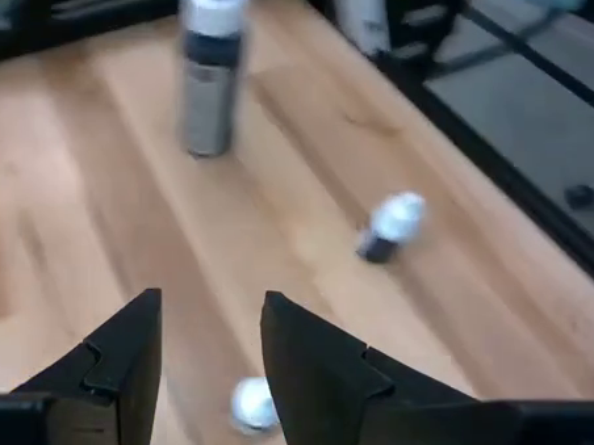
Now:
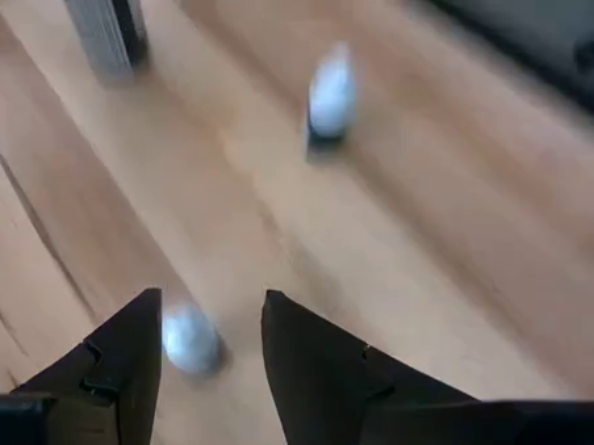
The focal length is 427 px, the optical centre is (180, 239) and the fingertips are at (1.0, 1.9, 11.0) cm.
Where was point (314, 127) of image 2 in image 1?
[375, 243]
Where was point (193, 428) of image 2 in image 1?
out of view
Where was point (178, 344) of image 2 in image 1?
[239, 412]
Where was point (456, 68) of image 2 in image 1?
[494, 211]
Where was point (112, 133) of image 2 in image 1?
[193, 202]
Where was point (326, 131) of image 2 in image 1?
[383, 248]
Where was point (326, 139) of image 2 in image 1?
[382, 253]
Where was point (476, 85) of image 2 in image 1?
[511, 230]
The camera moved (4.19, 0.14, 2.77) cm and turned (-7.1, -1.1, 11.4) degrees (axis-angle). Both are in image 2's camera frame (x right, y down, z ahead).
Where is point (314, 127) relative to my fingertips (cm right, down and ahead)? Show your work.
Same point in image 1: (375, 243)
Lens distortion: small
Corrected for the turn = (375, 243) rotated by (7.1, 1.1, -11.4) degrees = (379, 150)
Disparity in x = 379 − 314 = 65 px
Pixels from centre = 379 − 180 = 199 px
Depth = (focal length × move right − pixels from centre × move ahead) ÷ disparity = (427 × 4.19 − 199 × 2.77) ÷ 65 = (1789.13 − 551.23) ÷ 65 = 1237.9 ÷ 65 = 19.0 cm
Right of the camera = (x − centre x) × depth ÷ focal length = (314 − 180) × 19.0 ÷ 427 = 6.0 cm
Down from the camera = (y − centre y) × depth ÷ focal length = (127 − 239) × 19.0 ÷ 427 = -5.0 cm
From the fingertips = (right, down, depth) − fingertips = (6.0, -5.0, 19.0) − (1.0, 1.9, 11.0) = (5.0, -6.9, 8.0) cm
Between the fingers? no
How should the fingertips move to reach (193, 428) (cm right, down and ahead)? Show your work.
Same point in image 1: out of view, so can't triangulate
Estimated depth ≈ 16.3 cm
Right of the camera = (x − centre x) × depth ÷ focal length = (193 − 180) × 16.3 ÷ 427 = 0.5 cm
Down from the camera = (y − centre y) × depth ÷ focal length = (428 − 239) × 16.3 ÷ 427 = 7.2 cm
From the fingertips = (right, down, depth) − fingertips = (0.5, 7.2, 16.3) − (1.0, 1.9, 11.0) = (-0.5, 5.3, 5.3) cm
Between the fingers? no
